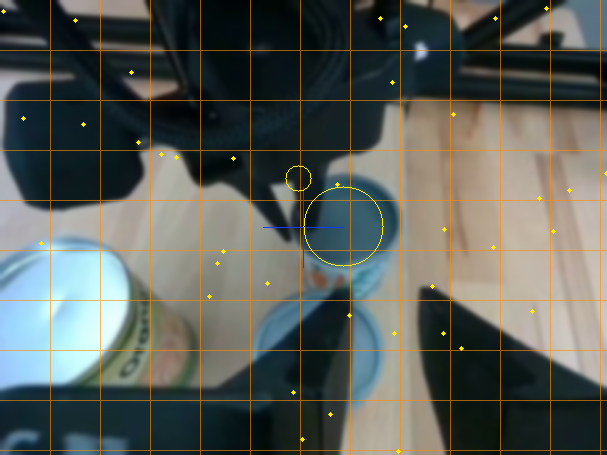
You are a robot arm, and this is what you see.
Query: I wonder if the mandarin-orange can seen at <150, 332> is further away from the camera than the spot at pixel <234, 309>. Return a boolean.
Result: False
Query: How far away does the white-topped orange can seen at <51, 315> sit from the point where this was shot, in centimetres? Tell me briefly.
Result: Somewhere near 18.3 cm.
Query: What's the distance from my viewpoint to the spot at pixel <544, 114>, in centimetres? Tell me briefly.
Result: Maybe 40.9 cm.
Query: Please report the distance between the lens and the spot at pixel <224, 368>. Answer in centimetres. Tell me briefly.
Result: Estimated at 25.7 cm.
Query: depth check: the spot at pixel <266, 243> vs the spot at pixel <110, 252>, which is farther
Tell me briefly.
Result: It's the spot at pixel <266, 243>.
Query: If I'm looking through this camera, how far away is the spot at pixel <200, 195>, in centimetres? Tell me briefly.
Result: Looks like 32.2 cm.
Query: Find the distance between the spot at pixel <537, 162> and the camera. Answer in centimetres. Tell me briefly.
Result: 37.8 cm.
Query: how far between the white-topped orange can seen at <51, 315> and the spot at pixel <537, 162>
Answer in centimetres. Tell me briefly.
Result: Roughly 39.9 cm.
